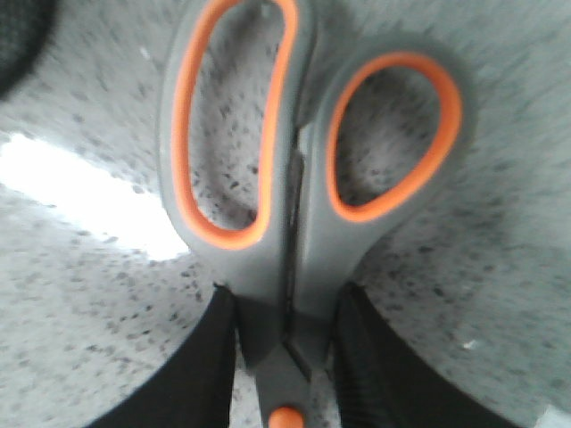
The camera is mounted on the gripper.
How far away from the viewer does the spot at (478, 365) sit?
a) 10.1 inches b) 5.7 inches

b

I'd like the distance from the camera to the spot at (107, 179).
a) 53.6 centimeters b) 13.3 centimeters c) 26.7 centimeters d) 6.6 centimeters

b

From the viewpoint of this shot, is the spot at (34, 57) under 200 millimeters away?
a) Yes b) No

a

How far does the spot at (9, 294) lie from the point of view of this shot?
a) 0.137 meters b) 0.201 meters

a

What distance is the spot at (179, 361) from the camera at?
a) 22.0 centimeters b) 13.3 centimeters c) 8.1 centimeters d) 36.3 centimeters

c

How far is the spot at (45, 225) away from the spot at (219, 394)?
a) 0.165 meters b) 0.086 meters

b

